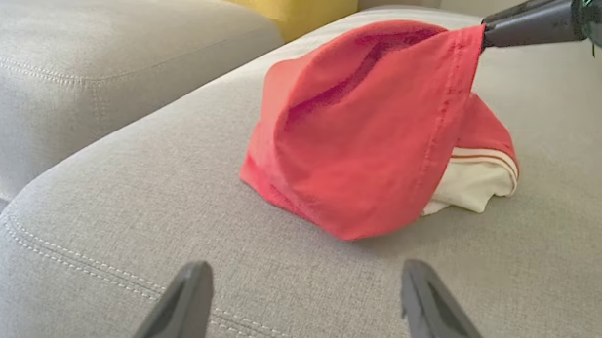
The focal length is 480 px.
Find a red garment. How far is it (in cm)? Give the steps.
Pixel: (372, 107)
Endpoints: (344, 34), (394, 230)
Size in pixels = √((394 − 344)² + (230 − 34)²) = 202 px
True size ≈ 12.6 cm
Distance from the camera = focal length × true size / size in pixels = 480 × 12.6 / 202 = 29.9 cm
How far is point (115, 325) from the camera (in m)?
0.321
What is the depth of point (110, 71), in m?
0.633
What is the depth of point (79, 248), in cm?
34.0
